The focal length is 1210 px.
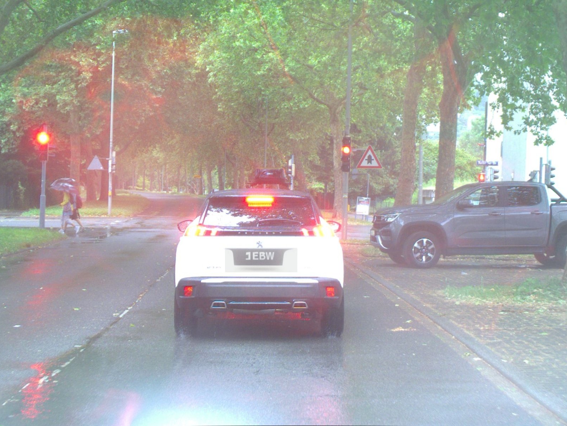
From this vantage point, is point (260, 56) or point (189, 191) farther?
point (260, 56)

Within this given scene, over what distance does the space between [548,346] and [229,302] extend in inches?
129

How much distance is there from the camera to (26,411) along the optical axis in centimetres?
842

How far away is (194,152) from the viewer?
12.0 meters

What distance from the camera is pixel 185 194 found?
11945mm

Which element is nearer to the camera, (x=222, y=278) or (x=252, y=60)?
(x=222, y=278)

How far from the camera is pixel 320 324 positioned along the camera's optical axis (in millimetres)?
12020

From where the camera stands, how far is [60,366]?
10.6 meters

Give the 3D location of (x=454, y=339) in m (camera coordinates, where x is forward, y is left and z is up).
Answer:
(12.79, -1.81, -1.32)

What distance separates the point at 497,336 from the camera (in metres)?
13.0

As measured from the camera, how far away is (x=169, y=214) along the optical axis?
11999 mm

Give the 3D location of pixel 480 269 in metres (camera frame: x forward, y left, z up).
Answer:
(25.19, -4.09, -1.17)

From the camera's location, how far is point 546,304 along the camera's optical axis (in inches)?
645

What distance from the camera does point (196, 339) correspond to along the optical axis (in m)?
12.0

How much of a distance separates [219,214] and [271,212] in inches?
20.8

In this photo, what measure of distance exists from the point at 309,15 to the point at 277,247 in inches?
1219

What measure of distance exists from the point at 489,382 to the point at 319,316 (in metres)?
2.52

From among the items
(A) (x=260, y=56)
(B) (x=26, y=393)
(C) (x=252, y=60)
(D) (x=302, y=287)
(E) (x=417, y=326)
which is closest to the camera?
(B) (x=26, y=393)

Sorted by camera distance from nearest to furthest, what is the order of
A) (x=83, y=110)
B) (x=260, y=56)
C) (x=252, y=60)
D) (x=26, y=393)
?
(x=26, y=393) → (x=260, y=56) → (x=252, y=60) → (x=83, y=110)

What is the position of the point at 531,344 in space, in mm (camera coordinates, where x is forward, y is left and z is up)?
(12390, -2534, -1329)

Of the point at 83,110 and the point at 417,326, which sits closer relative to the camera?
the point at 417,326

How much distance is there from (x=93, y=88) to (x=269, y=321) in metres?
61.0

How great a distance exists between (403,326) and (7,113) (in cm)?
5406
